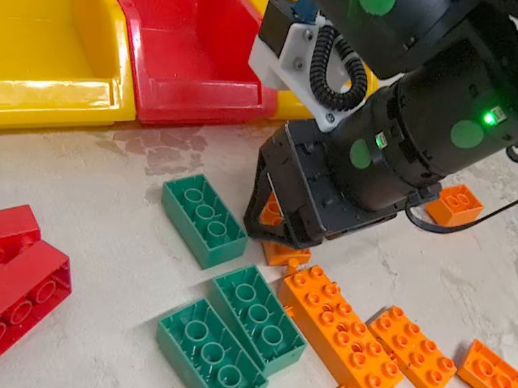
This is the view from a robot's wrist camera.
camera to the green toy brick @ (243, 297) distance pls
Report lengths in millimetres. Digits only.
304

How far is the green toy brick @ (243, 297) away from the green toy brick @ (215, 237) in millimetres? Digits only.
45

